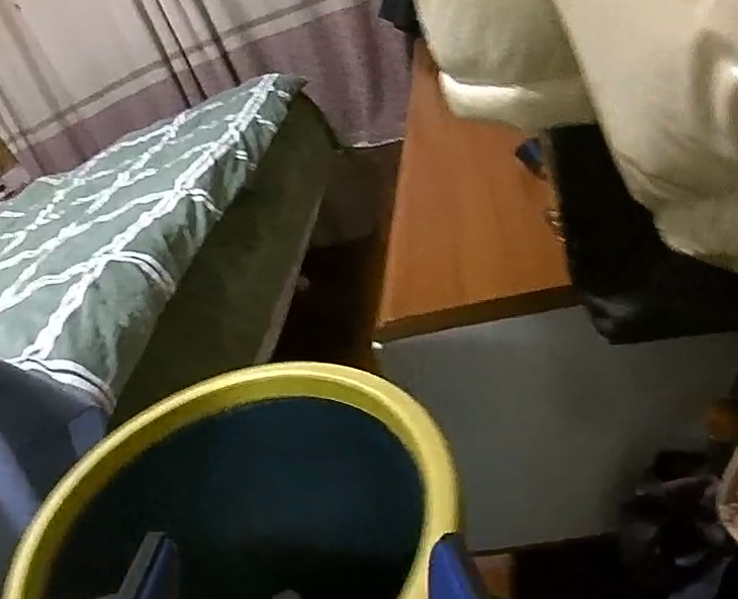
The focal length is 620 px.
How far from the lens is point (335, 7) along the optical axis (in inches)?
102.01

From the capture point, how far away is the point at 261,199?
1506 mm

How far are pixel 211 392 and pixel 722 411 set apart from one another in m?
0.340

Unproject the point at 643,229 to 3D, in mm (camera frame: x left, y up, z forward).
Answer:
(-143, 40, 300)

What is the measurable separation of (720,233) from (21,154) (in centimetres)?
361.2

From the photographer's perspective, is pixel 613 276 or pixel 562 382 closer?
pixel 613 276

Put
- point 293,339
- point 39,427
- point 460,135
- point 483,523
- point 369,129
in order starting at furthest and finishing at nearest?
point 369,129
point 293,339
point 460,135
point 483,523
point 39,427

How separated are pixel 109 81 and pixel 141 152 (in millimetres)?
1329

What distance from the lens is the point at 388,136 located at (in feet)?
9.364

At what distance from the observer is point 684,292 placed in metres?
0.309

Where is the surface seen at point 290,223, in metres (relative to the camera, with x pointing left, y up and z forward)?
(0.203, 0.202, 1.620)

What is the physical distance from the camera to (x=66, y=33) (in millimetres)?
2702

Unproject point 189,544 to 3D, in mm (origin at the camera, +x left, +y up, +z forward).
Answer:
(111, -152, 354)

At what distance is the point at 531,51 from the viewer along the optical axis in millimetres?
235

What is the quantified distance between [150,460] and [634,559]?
1.769ft

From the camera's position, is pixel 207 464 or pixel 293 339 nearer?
pixel 207 464

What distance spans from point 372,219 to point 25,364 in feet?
5.586

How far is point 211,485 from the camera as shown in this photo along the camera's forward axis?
0.355m

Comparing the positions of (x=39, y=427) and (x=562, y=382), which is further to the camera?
(x=562, y=382)

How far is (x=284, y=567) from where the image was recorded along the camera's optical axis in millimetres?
387

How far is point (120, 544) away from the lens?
320mm

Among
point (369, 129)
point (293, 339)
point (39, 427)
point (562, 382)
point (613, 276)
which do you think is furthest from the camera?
point (369, 129)

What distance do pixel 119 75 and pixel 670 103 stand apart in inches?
125.16
